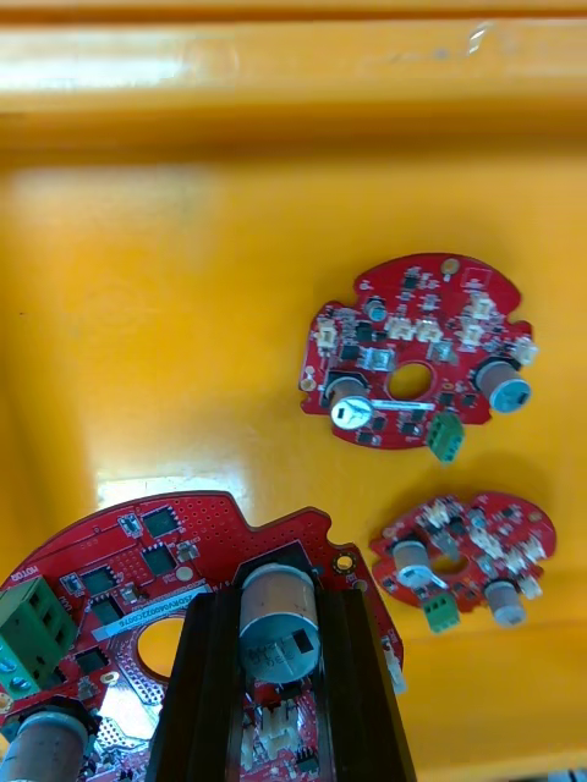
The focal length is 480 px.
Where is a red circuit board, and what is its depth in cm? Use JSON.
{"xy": [434, 319], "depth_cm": 18.2}
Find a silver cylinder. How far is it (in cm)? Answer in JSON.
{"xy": [502, 386], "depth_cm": 18.4}
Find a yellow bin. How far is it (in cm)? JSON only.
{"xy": [170, 229], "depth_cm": 17.0}
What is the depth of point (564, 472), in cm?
23.7
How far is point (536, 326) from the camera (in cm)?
20.1
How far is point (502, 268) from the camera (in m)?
0.189
